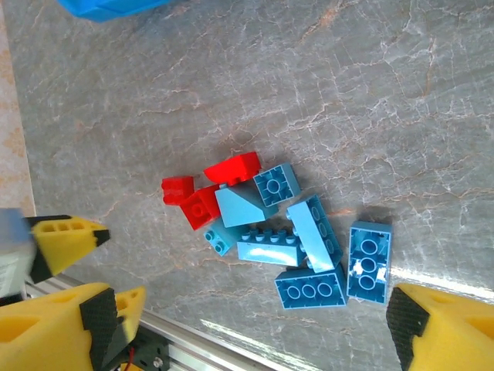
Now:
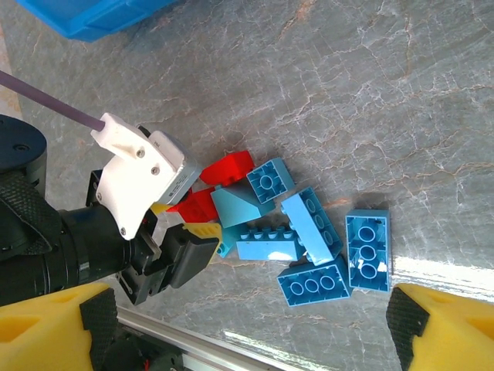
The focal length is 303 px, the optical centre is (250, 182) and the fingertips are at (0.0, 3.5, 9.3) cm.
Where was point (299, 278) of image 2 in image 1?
[296, 283]
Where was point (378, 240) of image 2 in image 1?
[379, 253]
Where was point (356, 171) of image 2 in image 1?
[364, 184]
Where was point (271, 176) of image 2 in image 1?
[278, 181]
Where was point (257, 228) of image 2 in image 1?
[258, 230]
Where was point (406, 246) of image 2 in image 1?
[405, 260]
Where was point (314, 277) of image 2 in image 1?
[312, 283]
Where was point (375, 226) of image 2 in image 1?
[377, 240]
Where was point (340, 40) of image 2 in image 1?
[362, 52]
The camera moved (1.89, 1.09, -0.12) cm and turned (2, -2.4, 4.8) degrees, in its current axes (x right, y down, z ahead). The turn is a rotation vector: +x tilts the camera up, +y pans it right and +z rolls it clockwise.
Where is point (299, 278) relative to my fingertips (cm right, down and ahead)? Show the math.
Match in image 1: (296, 283)
Lens distortion: small
With the camera's turn undone = (296, 283) rotated by (-2, 2.4, -4.8) degrees = (319, 291)
Parallax in x = 319 − 299 = 20 px
Pixels from centre = 319 − 250 = 69 px
Depth = (focal length × move right − pixels from centre × move ahead) ÷ parallax = (303 × 1.89 − 69 × (-0.12)) ÷ 20 = (572.67 − (-8.28)) ÷ 20 = 580.95 ÷ 20 = 29.0 cm
Right of the camera = (x − centre x) × depth ÷ focal length = (299 − 250) × 29.0 ÷ 303 = 4.7 cm
Down from the camera = (y − centre y) × depth ÷ focal length = (278 − 182) × 29.0 ÷ 303 = 9.2 cm
Offset = (right, down, depth) − fingertips = (4.7, 9.2, 29.0) − (0.0, 3.5, 9.3) = (4.7, 5.7, 19.7) cm
If I closed now, would that point be between the fingertips? no
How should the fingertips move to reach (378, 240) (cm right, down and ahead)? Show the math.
Match in image 1: (379, 253)
Lens distortion: small
With the camera's turn undone = (379, 253) rotated by (-2, 2.4, -4.8) degrees = (402, 254)
Parallax in x = 402 − 378 = 24 px
Pixels from centre = 402 − 250 = 152 px
Depth = (focal length × move right − pixels from centre × move ahead) ÷ parallax = (303 × 1.89 − 152 × (-0.12)) ÷ 24 = (572.67 − (-18.24)) ÷ 24 = 590.91 ÷ 24 = 24.6 cm
Right of the camera = (x − centre x) × depth ÷ focal length = (378 − 250) × 24.6 ÷ 303 = 10.4 cm
Down from the camera = (y − centre y) × depth ÷ focal length = (240 − 182) × 24.6 ÷ 303 = 4.7 cm
Offset = (right, down, depth) − fingertips = (10.4, 4.7, 24.6) − (0.0, 3.5, 9.3) = (10.4, 1.2, 15.3) cm
If I closed now, would that point be between the fingertips? no
